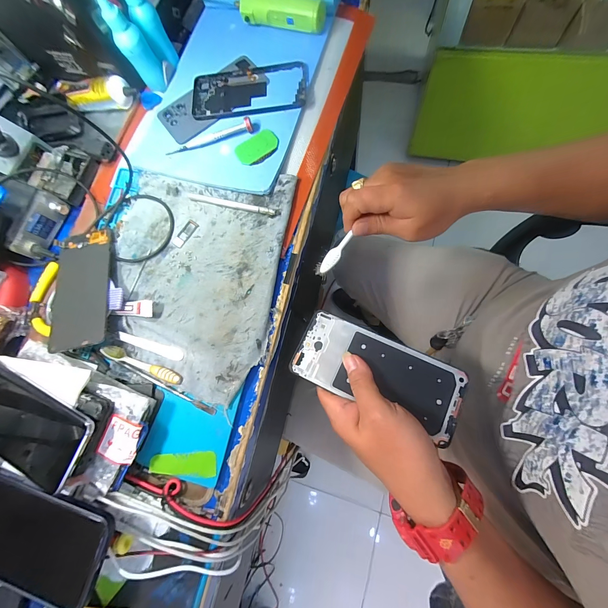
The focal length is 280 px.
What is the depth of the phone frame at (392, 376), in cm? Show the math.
Edges: (302, 337), (457, 414)
Real span parallel to the image plane: about 16.6 cm
Span in the image = sqrt((457 - 302)^2 + (414 - 337)^2) = 173 px
Depth = focal length * real span / span in the image = 280 * 16.6 / 173 = 26.9 cm
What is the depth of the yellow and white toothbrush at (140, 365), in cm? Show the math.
Edges: (101, 348), (181, 382)
Real span parallel to the image plane: about 10.0 cm
Span in the image = sqrt((181 - 101)^2 + (382 - 348)^2) = 87 px
Depth = focal length * real span / span in the image = 280 * 10.0 / 87 = 32.2 cm
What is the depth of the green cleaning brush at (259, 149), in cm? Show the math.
Edges: (239, 160), (276, 135)
Real span parallel to the image plane: about 5.8 cm
Span in the image = sqrt((276 - 239)^2 + (160 - 135)^2) = 45 px
Depth = focal length * real span / span in the image = 280 * 5.8 / 45 = 36.1 cm
